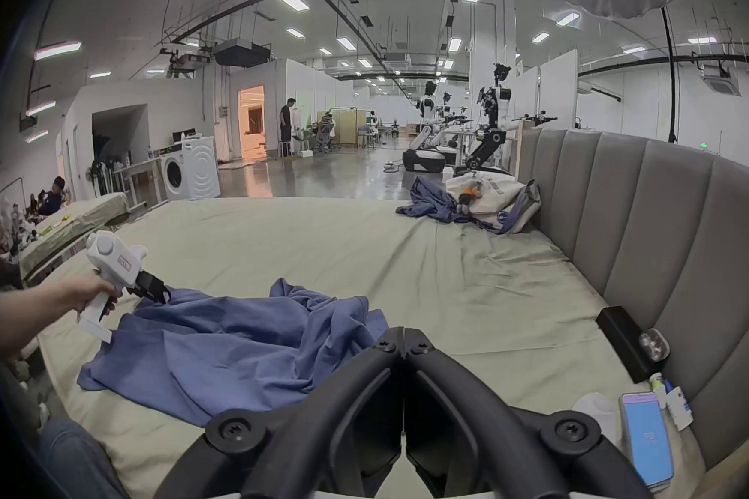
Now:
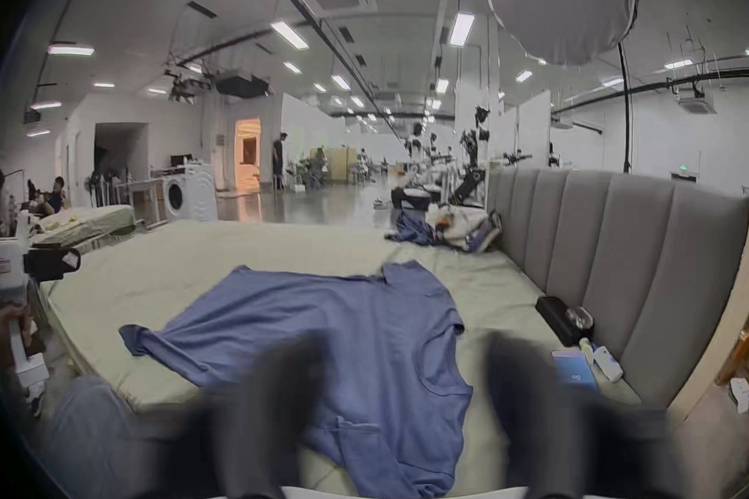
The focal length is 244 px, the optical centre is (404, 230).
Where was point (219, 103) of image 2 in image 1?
[219, 74]
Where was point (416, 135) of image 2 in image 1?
[428, 95]
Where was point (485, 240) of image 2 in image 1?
[521, 217]
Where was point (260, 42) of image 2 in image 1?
[259, 9]
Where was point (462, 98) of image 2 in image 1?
[476, 58]
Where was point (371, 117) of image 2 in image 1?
[380, 78]
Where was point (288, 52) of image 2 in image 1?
[288, 17]
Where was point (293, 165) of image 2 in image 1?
[300, 130]
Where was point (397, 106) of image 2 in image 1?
[407, 67]
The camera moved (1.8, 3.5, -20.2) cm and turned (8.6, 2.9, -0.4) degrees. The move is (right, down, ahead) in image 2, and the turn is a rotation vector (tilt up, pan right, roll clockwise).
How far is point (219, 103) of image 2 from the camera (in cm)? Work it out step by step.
Same point in image 1: (219, 74)
Lens distortion: too large to triangulate
Estimated depth ≈ 558.4 cm
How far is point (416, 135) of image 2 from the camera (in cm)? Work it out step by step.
Same point in image 1: (428, 95)
Lens distortion: too large to triangulate
Estimated depth ≈ 420.3 cm
